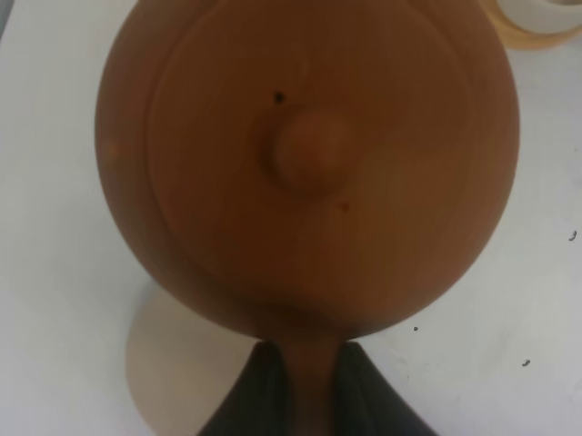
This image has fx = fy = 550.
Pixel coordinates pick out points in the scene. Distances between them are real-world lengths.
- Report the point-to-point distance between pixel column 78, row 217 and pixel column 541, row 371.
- 26.8 centimetres
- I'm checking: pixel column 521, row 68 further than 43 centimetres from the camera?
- no
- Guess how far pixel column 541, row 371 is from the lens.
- 30.7 centimetres
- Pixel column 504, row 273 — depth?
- 30.4 centimetres
